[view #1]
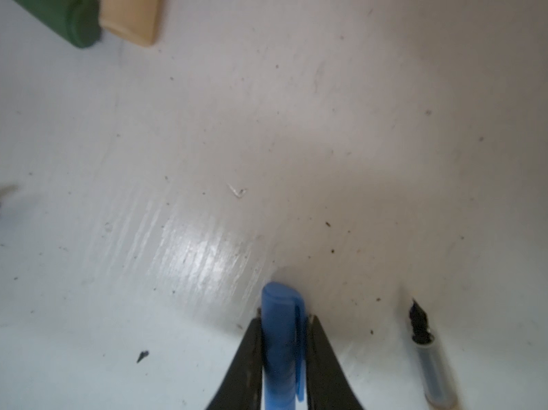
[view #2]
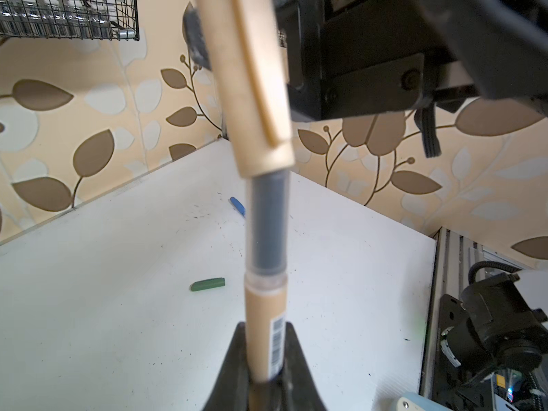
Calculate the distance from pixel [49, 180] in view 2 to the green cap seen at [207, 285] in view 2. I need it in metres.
0.399
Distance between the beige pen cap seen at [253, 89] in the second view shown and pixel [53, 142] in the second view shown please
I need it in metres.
0.603
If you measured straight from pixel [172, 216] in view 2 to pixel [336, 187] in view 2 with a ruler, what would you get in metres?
0.485
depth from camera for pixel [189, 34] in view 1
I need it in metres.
0.073
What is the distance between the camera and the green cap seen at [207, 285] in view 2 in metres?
0.401
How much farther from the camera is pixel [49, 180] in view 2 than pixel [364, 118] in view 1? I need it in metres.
0.384
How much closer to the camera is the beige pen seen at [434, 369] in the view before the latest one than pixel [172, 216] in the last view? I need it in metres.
0.425
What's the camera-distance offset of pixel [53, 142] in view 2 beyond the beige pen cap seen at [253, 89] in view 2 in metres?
0.402
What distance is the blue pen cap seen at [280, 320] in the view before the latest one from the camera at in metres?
0.088
